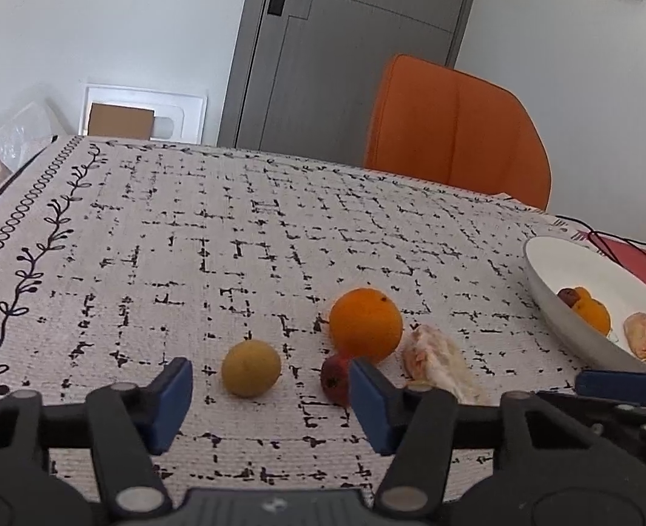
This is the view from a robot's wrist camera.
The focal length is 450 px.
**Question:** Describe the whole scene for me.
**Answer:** A dark two-fingered gripper reaches over a table with a pale, black-marked cloth, where several fruits or fruit-like items lie near its fingers. A white dish holding more of them is on the right. Behind the table are an orange chair, a grey door and pale walls.

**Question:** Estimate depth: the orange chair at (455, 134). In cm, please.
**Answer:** 87.0 cm

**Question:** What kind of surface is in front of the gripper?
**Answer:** A table covered with a patterned cloth.

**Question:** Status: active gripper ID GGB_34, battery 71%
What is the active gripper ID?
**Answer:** GGB_34

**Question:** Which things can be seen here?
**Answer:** An orange, a yellow-brown round fruit, a dark red round item, a pale pinkish piece, a white dish with more pieces, a chair, a door and a brown box.

